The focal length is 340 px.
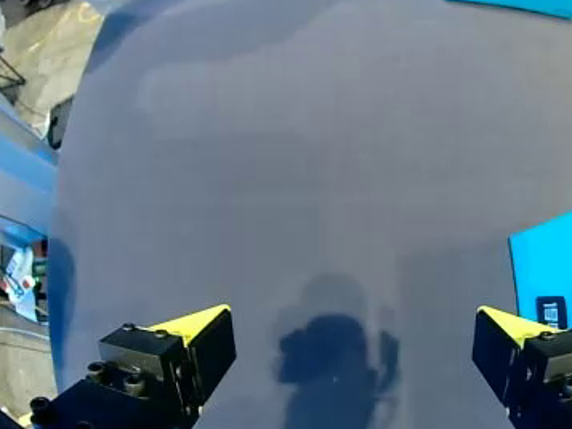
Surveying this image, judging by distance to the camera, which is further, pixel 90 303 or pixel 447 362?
pixel 90 303

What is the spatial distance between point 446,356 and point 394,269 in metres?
0.119

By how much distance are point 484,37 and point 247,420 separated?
2.082 feet

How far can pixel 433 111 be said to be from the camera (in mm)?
392

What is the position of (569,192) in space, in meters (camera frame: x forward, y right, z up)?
(0.339, 0.381, 0.023)

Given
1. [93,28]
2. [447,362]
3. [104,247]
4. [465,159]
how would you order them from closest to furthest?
1. [447,362]
2. [465,159]
3. [104,247]
4. [93,28]

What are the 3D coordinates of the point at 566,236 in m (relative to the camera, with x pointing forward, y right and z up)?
(0.227, 0.249, -0.025)

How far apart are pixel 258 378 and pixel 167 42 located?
0.505 metres

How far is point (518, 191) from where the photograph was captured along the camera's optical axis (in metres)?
0.352

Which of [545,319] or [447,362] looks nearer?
[545,319]

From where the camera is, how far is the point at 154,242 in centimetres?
40.3

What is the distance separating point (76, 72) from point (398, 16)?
181.8cm

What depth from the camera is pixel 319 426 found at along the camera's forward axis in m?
0.328

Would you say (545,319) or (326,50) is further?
(326,50)

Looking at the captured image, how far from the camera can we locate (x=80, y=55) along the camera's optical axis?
5.084 feet

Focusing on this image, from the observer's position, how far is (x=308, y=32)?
0.447 metres

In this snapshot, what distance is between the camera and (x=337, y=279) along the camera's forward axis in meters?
0.364

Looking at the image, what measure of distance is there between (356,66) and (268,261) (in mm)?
282

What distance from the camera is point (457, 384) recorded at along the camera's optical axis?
1.032 feet

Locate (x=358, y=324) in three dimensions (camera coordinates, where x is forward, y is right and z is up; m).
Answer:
(0.349, 0.075, -0.121)

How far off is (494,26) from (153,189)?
580 mm

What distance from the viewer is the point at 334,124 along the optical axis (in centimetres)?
40.6

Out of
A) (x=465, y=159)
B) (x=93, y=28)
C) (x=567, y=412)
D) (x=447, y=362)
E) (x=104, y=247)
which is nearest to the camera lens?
(x=567, y=412)
